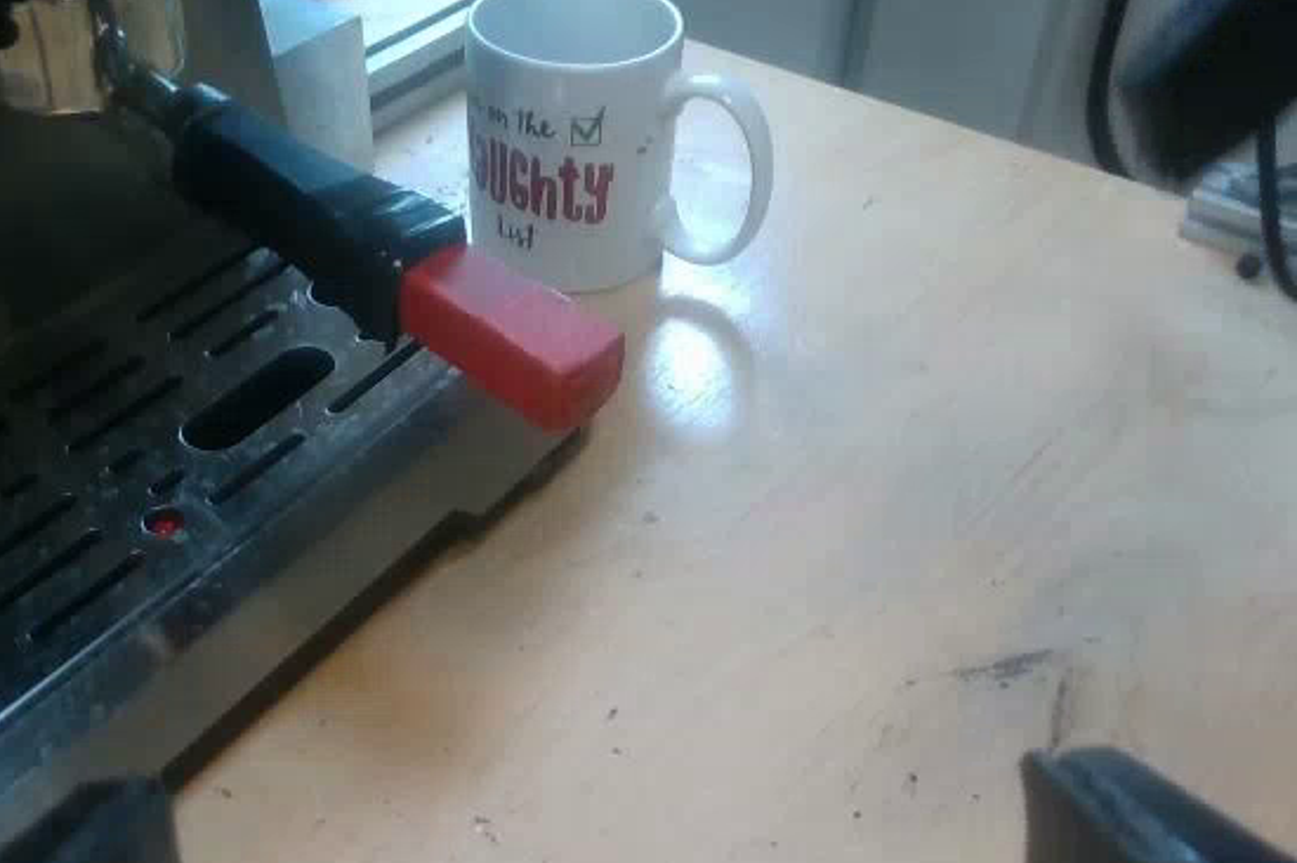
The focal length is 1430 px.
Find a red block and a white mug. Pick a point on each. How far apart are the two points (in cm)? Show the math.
Red block: pixel (512, 338), depth ≈ 28.9 cm
White mug: pixel (578, 137), depth ≈ 51.7 cm
Gap in the image plane ≈ 10.5 cm
Depth gap = 51.7 − 28.9 = 22.8 cm
Straight-line distance = √(gap in the image plane² + depth gap²) = √(10.5² + 22.8²) = 25.1 cm
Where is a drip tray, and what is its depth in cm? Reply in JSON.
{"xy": [50, 550], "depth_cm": 37.5}
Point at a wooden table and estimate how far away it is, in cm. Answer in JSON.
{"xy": [850, 621], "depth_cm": 44.0}
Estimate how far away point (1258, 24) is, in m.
0.224
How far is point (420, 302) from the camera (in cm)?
30.1
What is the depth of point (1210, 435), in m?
0.512
